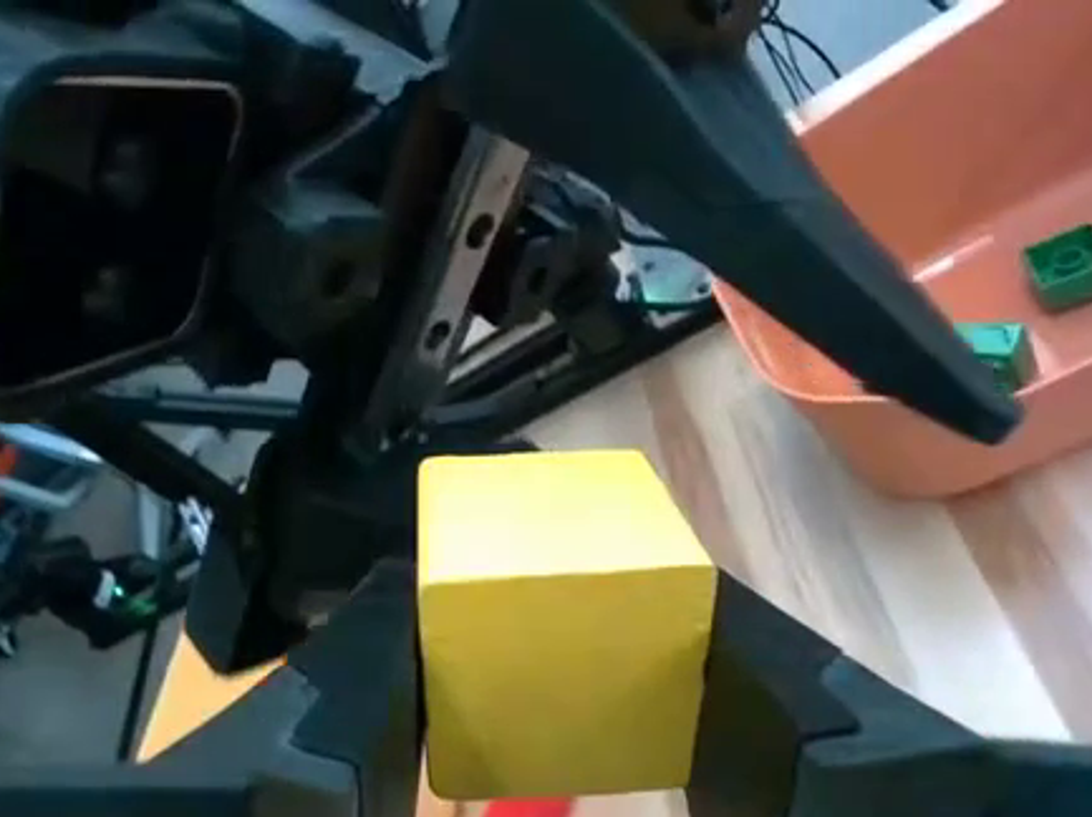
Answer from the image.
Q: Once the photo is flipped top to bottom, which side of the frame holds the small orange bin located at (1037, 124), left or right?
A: right
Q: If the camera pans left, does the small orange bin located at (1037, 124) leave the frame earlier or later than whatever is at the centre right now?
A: earlier
